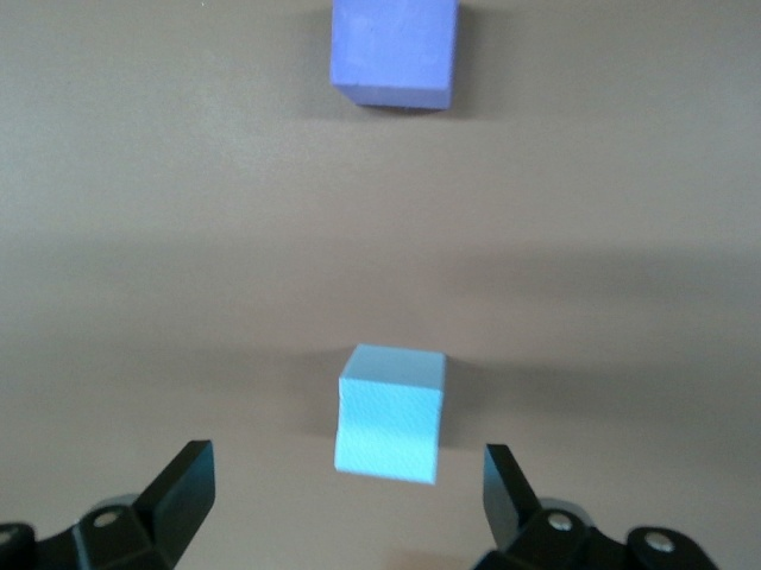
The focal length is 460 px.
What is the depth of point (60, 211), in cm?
33.3
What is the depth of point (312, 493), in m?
0.356
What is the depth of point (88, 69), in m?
0.308
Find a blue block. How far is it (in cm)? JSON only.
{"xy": [392, 58], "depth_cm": 22.8}
